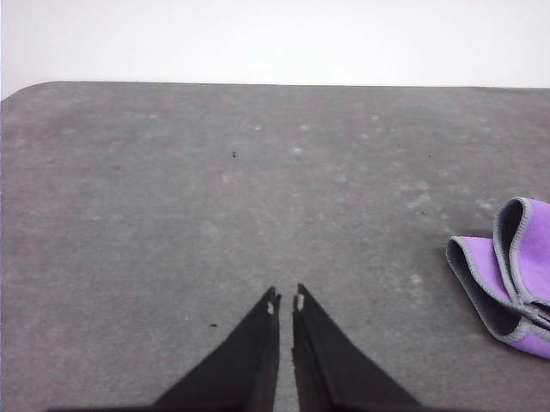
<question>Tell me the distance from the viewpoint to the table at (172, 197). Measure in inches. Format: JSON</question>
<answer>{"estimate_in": 14.9}</answer>
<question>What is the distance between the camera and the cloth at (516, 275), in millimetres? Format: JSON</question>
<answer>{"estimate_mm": 270}</answer>
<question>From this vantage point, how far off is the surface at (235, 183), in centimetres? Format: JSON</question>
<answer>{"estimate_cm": 40.7}</answer>
